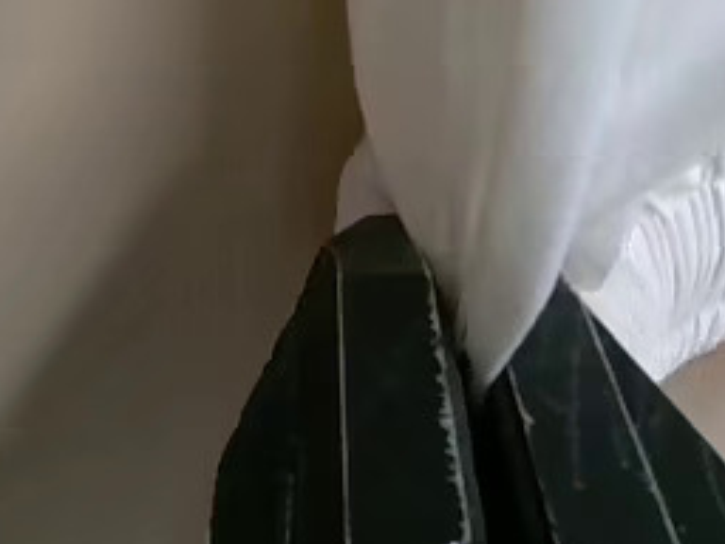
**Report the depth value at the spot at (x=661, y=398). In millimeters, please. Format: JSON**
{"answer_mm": 69}

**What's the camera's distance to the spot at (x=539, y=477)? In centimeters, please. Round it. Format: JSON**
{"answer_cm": 6}

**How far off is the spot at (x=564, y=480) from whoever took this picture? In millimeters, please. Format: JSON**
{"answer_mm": 64}

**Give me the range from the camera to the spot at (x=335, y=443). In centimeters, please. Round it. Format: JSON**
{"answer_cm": 6}

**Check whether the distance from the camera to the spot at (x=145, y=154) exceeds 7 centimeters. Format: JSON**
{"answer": true}

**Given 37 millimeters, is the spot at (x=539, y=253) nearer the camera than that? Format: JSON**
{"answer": false}

